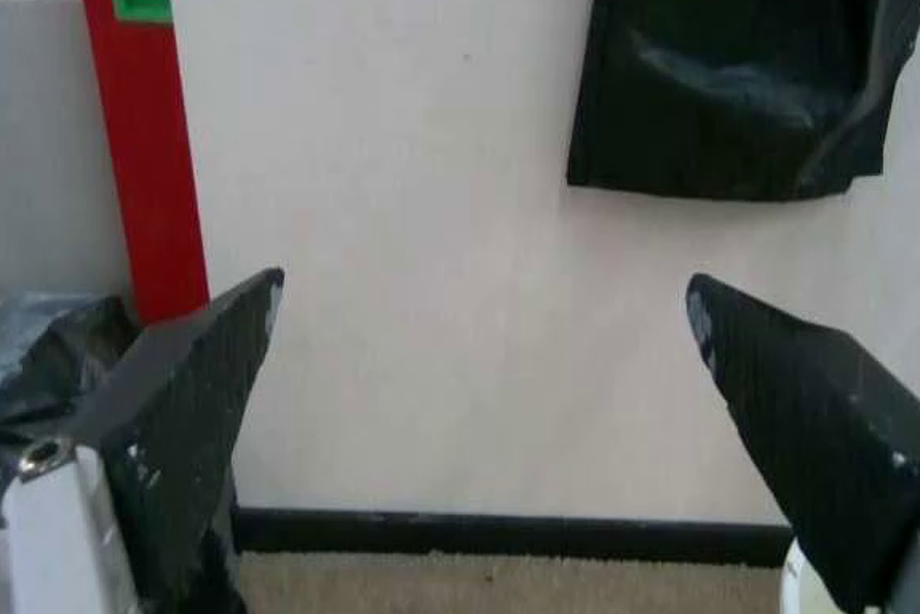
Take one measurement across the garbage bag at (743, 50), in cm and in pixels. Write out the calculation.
True span ≈ 29.5 cm
Edges: (586, 50), (911, 50)
Span in pixels = 911 - 586 = 325 px
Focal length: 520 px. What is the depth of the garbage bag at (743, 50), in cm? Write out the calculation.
Depth = focal length · true span / span in pixels = 520 · 29.5 / 325 = 47.2 cm
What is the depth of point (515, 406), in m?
0.630
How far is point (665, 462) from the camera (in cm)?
66.2
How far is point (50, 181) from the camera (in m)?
0.712
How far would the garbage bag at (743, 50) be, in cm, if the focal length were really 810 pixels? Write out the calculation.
Depth = focal length · true span / span in pixels = 810 · 29.5 / 325 = 73.5 cm
